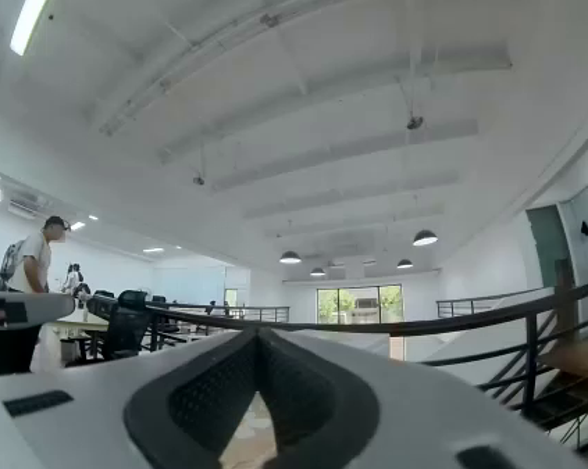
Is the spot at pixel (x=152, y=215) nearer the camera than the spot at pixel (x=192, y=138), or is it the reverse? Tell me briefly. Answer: The spot at pixel (x=192, y=138) is nearer.
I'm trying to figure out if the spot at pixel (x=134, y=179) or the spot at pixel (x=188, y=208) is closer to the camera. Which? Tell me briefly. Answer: It's the spot at pixel (x=134, y=179).
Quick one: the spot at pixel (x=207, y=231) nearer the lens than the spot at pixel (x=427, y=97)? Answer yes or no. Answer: no
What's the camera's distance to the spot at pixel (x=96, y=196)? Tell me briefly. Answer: Close to 2.55 meters.
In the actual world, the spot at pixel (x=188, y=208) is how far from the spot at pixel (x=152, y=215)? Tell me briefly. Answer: My estimate is 0.90 meters.
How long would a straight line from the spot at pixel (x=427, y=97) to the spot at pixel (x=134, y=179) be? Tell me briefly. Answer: Looks like 5.09 meters.
